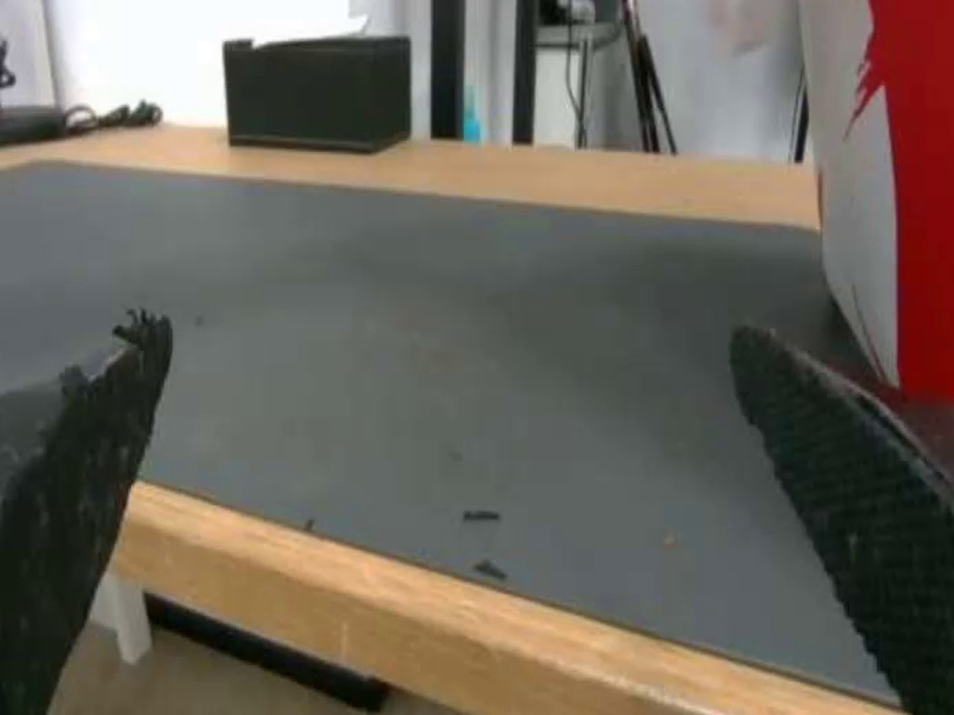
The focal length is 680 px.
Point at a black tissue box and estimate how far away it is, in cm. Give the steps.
Pixel: (311, 93)
Edge pixels: (227, 95), (410, 95)
Apparent size = 410 - 227 = 183 px
True size ≈ 22.6 cm
Depth = focal length × true size / apparent size = 680 × 22.6 / 183 = 84.0 cm
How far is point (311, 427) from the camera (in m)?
0.304
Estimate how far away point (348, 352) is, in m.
0.365
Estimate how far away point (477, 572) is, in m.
0.227
